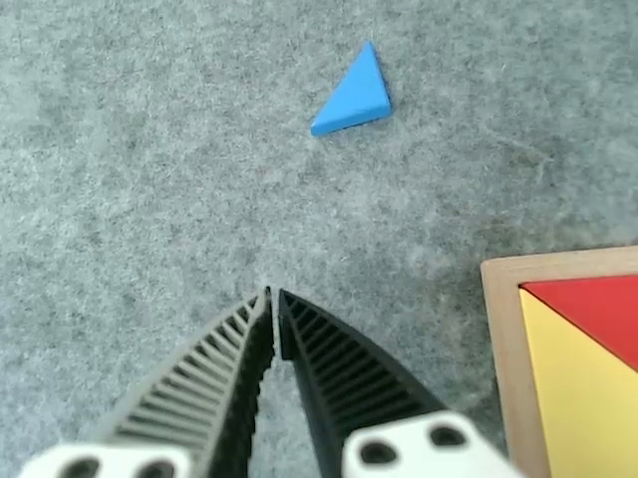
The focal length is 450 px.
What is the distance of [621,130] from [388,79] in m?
0.087

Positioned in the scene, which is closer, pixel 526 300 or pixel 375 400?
pixel 375 400

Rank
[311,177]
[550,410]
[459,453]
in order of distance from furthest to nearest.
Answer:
[311,177] → [550,410] → [459,453]

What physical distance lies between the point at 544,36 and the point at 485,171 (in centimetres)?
5.9

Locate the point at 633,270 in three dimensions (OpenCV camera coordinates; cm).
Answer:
(10.2, 0.9, 14.6)

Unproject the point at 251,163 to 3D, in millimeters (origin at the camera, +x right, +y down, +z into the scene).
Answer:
(-27, -32, 187)

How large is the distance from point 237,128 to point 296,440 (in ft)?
0.414

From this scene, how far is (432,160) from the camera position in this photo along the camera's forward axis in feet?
0.564

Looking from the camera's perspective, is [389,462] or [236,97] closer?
[389,462]

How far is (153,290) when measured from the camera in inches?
7.18

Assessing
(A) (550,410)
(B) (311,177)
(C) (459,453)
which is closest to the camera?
(C) (459,453)

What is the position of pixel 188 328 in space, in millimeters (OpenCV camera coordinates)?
(-50, 34, 176)

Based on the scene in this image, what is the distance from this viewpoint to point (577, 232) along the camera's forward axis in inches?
6.16

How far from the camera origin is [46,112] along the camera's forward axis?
0.701 feet

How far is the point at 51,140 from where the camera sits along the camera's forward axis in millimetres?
209

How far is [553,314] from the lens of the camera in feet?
0.483

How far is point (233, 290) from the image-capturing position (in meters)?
0.176

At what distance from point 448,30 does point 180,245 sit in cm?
13.9

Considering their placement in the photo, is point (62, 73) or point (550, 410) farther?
point (62, 73)

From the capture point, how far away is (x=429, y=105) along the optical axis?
17.7 centimetres

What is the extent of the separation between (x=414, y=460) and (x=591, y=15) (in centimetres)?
18.2

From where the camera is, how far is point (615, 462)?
13.4cm

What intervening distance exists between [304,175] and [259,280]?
4.6 cm
